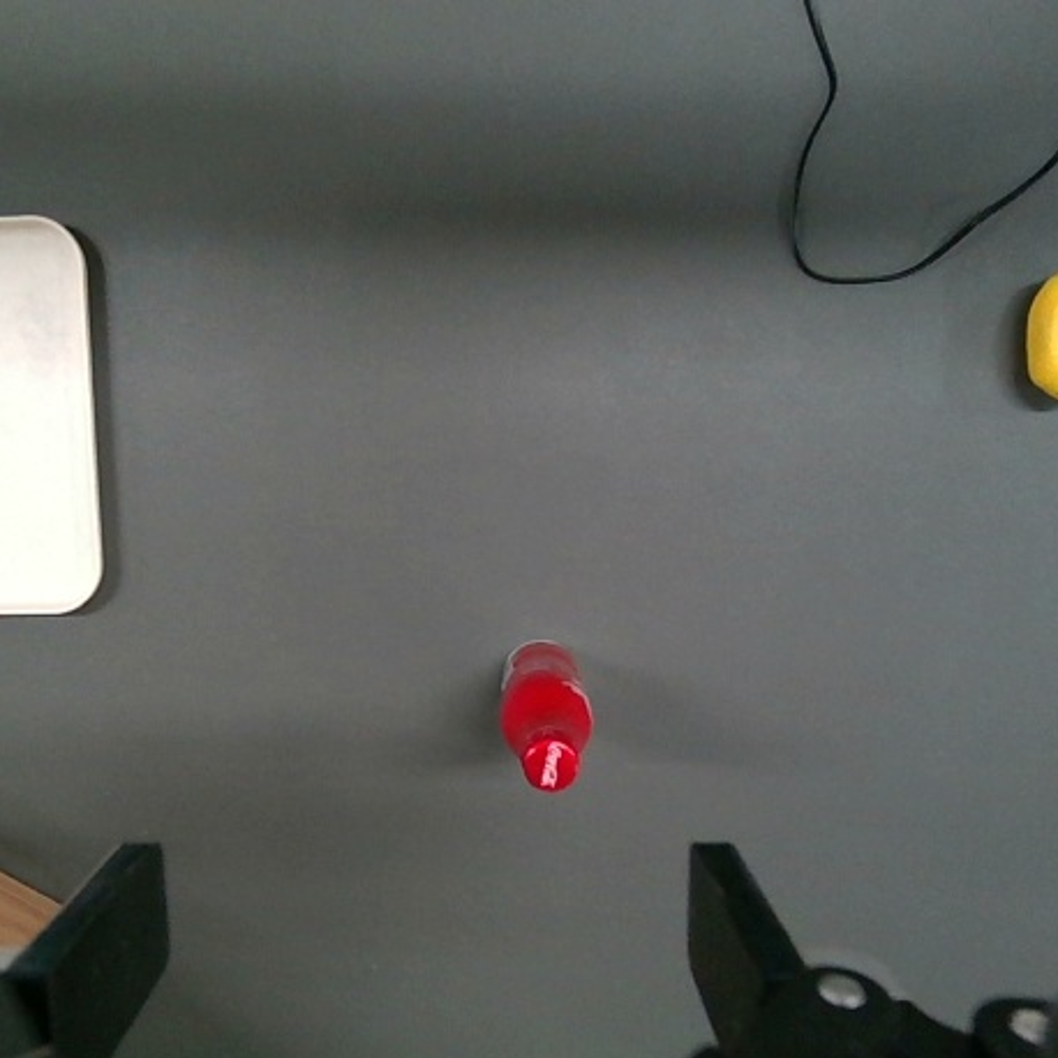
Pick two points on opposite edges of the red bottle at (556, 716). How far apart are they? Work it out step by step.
Real span: about 5.1 cm
Opposite edges: (500, 716), (592, 716)
Span in the image = 592 - 500 = 92 px
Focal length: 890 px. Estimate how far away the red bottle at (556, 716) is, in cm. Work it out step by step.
Distance = focal length * real span / span in the image = 890 * 5.1 / 92 = 49.3 cm
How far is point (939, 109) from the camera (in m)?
0.57
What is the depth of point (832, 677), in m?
0.61
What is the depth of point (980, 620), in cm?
60.1
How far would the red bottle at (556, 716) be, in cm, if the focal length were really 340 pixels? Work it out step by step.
Distance = focal length * real span / span in the image = 340 * 5.1 / 92 = 18.8 cm
